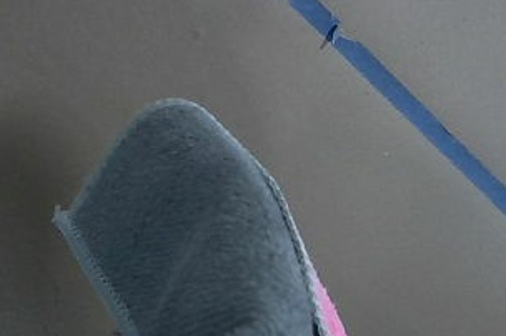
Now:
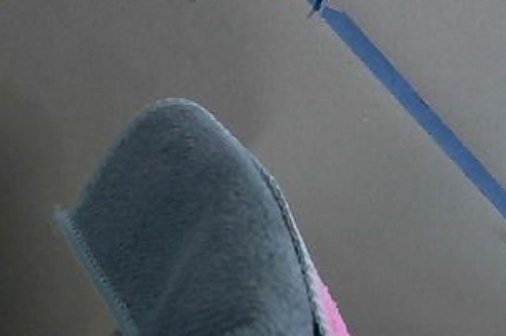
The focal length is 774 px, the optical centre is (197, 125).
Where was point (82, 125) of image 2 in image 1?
[86, 173]
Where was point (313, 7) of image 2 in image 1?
[326, 38]
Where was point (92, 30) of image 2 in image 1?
[92, 74]
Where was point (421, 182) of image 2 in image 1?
[449, 215]
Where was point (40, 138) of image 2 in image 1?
[42, 189]
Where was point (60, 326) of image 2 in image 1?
out of view
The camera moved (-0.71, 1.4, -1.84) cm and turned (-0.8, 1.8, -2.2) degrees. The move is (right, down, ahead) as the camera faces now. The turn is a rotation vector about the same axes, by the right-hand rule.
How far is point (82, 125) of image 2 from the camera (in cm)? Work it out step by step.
In image 1: (86, 173)
Lens distortion: small
With the camera's turn undone = (86, 173) rotated by (0.8, -1.8, 2.2) degrees = (60, 158)
Shift in y = 158 − 125 = 33 px
Pixels from centre = 158 − 125 = 33 px
Depth = (focal length × move down − pixels from centre × move ahead) / shift = (774 × 1.4 − 33 × (-1.84)) / 33 = (1083.6 − (-60.72)) / 33 = 1144.32 / 33 = 34.7 cm
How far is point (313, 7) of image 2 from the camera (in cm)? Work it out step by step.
In image 1: (326, 38)
Lens distortion: small
With the camera's turn undone = (326, 38) rotated by (0.8, -1.8, 2.2) degrees = (305, 32)
Shift in y = 32 − 7 = 25 px
Pixels from centre = 32 − 125 = -93 px
Depth = (focal length × move down − pixels from centre × move ahead) / shift = (774 × 1.4 − (-93) × (-1.84)) / 25 = (1083.6 − 171.12) / 25 = 912.48 / 25 = 36.5 cm
